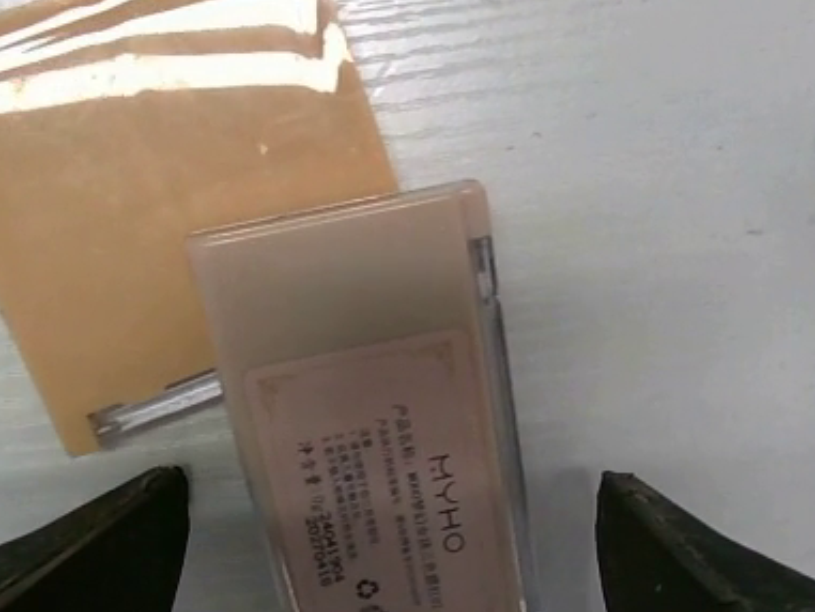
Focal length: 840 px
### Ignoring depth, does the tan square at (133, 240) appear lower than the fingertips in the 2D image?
no

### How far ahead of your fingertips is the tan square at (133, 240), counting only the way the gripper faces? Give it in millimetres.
approximately 21 millimetres

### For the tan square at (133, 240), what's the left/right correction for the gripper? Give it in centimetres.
left by 3.9 centimetres

